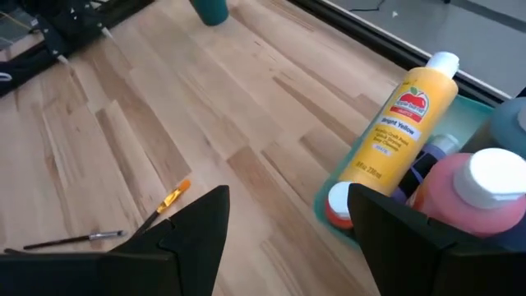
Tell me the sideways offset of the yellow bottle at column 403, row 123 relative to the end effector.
0.111 m right
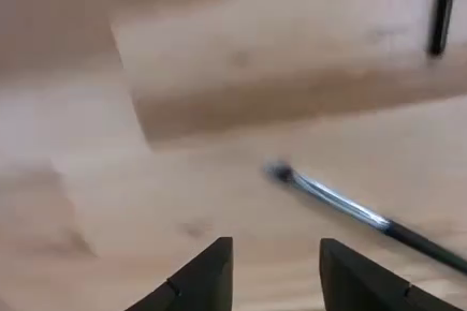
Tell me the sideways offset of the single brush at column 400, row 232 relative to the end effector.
0.056 m right
